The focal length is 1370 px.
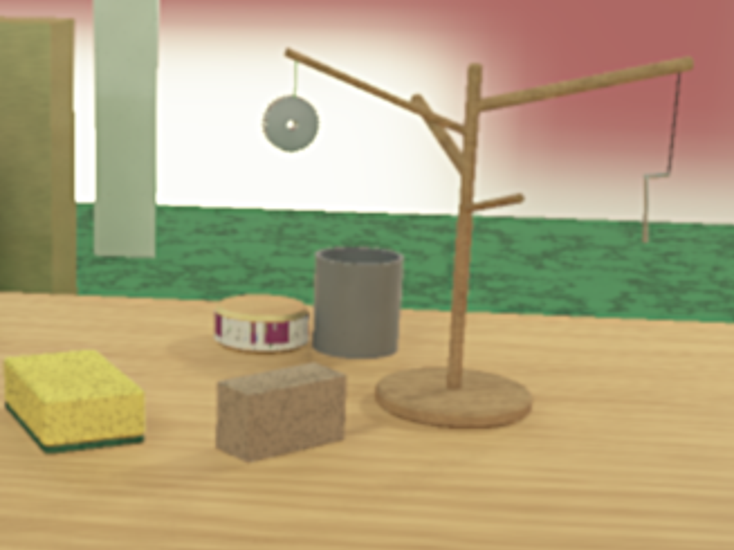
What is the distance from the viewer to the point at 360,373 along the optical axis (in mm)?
1153

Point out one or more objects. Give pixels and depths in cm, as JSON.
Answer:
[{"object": "mug", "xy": [358, 301], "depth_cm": 118.4}, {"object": "box", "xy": [279, 411], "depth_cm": 93.8}, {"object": "can", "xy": [261, 324], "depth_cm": 118.5}]

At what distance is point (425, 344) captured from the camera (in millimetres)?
1254

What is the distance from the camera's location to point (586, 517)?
0.870m

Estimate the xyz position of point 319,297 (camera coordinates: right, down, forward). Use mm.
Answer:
(-41, 20, 1202)

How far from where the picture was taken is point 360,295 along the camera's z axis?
118.3cm

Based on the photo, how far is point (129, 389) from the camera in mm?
945

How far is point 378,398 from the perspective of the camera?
1.063 meters

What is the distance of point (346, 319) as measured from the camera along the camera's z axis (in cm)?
118.8

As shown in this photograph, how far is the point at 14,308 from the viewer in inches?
51.62

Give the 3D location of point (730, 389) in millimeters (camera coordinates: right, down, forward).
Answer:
(296, 95, 1163)
